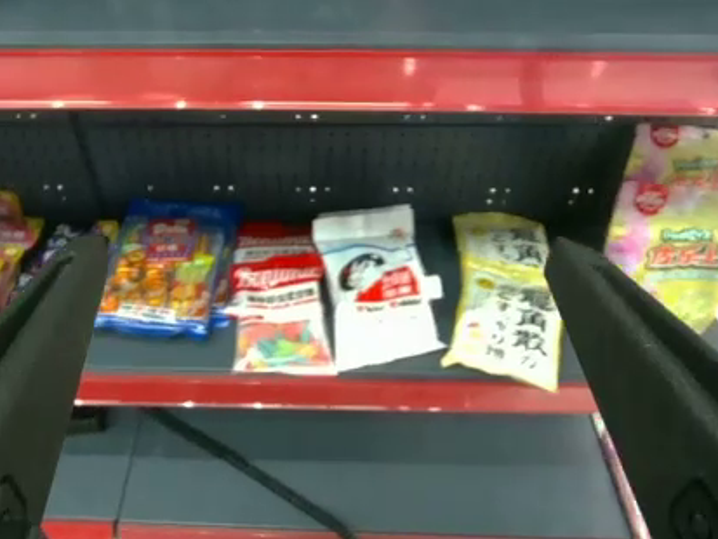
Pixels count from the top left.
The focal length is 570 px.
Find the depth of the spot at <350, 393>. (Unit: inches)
27.1 in
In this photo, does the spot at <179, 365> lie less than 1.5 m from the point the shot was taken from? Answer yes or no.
yes
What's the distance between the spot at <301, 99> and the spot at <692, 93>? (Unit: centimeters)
26.8 cm
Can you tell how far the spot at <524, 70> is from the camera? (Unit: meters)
0.409 m
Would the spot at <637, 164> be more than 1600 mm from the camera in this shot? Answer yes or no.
no
